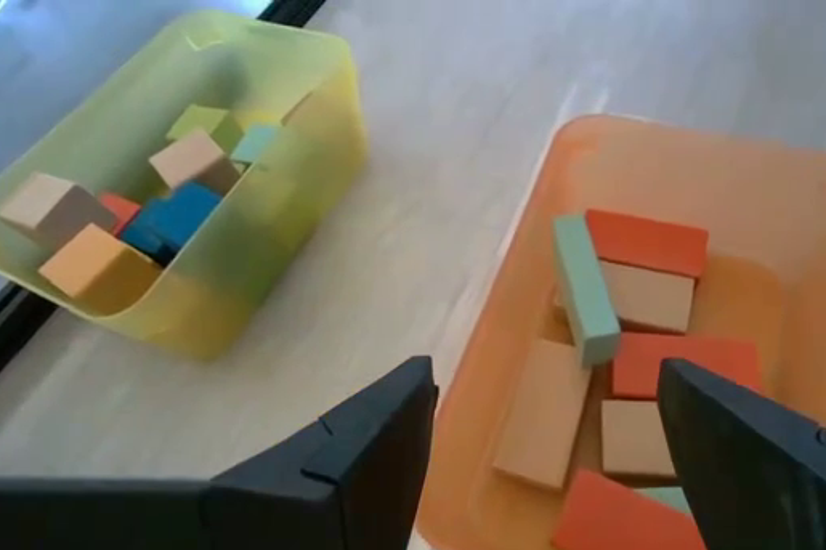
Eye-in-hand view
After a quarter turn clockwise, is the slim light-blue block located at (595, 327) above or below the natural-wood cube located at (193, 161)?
below
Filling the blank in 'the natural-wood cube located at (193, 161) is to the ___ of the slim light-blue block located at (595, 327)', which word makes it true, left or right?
left
